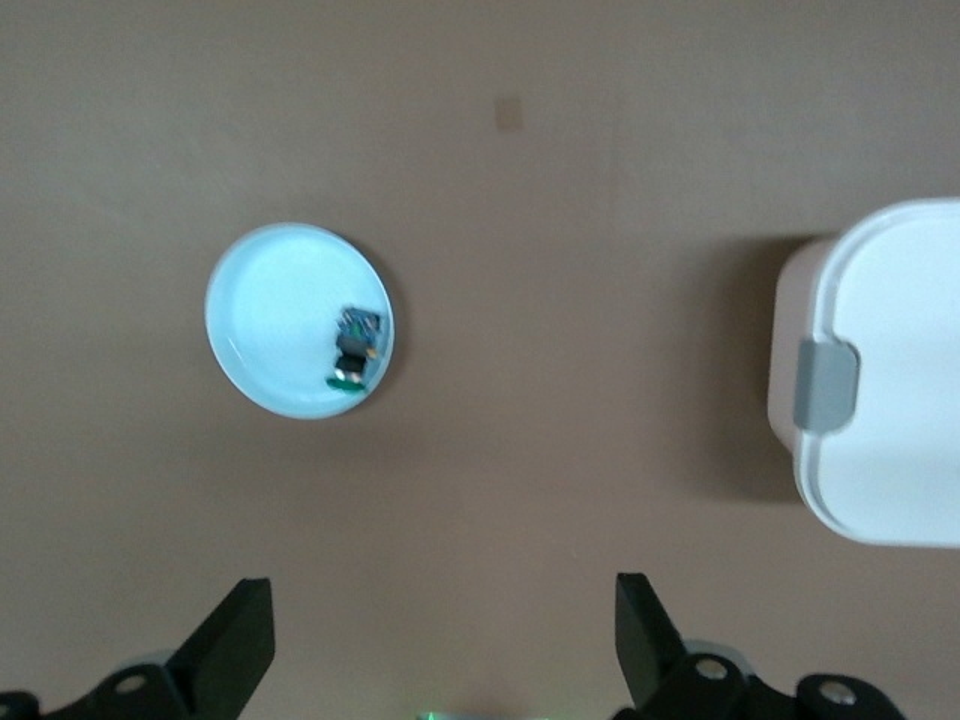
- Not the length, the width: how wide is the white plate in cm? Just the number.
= 18.4
